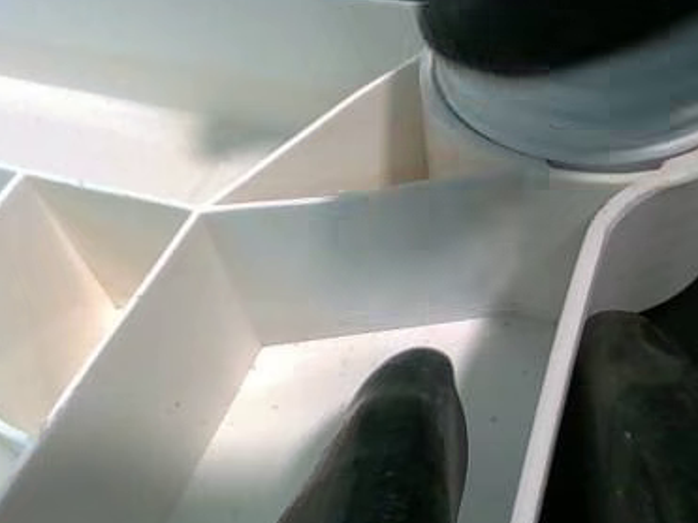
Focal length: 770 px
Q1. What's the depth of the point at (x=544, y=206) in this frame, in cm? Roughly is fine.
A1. 11 cm.

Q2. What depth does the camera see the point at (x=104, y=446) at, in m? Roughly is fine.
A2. 0.11 m.

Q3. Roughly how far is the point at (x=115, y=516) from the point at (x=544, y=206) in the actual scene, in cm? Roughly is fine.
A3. 7 cm.

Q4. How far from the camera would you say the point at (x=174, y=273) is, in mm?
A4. 120 mm.

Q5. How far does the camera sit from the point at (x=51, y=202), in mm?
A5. 132 mm.

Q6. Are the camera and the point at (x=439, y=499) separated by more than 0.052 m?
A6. Yes.

